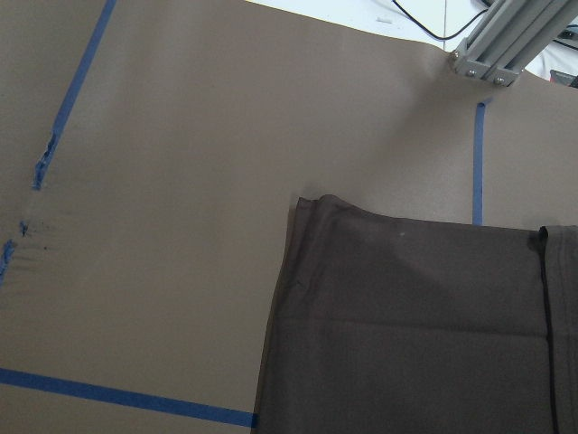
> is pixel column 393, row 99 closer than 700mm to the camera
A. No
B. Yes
B
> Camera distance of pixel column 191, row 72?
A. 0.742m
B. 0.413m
B
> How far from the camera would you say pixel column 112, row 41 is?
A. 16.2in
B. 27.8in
A
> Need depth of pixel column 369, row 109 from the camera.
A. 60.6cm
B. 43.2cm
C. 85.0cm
B
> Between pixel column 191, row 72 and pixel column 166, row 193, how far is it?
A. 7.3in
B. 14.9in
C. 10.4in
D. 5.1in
D
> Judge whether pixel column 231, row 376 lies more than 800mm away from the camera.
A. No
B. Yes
A
